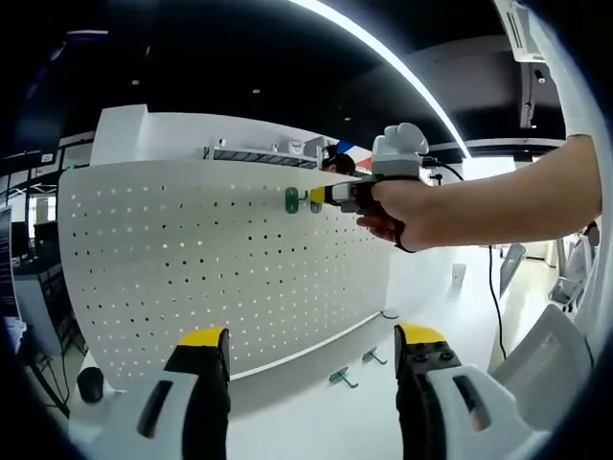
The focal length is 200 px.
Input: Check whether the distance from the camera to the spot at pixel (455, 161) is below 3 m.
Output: No
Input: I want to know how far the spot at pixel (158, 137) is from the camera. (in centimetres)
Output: 189.2 cm.
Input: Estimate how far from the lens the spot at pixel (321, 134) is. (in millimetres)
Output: Estimated at 3441 mm.
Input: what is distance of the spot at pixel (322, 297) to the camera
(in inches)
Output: I'd estimate 15.7 in.
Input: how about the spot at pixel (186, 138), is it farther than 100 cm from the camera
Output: Yes
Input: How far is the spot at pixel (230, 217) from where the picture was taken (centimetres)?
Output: The camera is 27.6 cm from the spot at pixel (230, 217).
